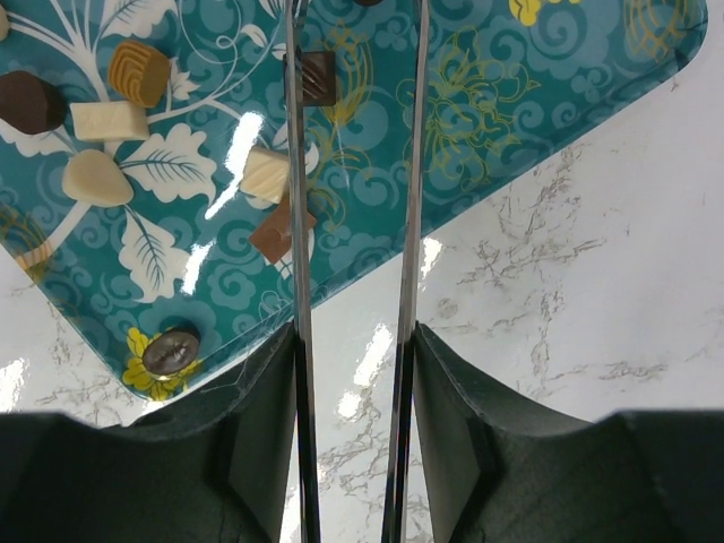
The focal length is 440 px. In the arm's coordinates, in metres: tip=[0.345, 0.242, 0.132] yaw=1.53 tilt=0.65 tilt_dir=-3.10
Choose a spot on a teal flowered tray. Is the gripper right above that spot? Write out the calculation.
Teal flowered tray: pixel (528, 72)
Going straight down, the gripper lands at: (366, 270)
Gap right in the picture ≈ 0.084 m
Gap up in the picture ≈ 0.105 m
Picture right, in the arm's axes = (cos(yaw), sin(yaw)) = (cos(1.53), sin(1.53)) = (0.041, 0.999)
Picture up, in the arm's axes = (-sin(yaw), cos(yaw)) = (-0.999, 0.041)
Move = gap right × picture right + gap up × picture up = 0.084 × (0.041, 0.999) + 0.105 × (-0.999, 0.041) = (-0.101, 0.088) m
New position = tip + move = (0.345, 0.242) + (-0.101, 0.088) = (0.244, 0.330) m
Distance to move = √((-0.101)² + 0.088²) = 0.134 m
Lined up (within 0.02 m)? 0.134 ≥ 0.02, so no
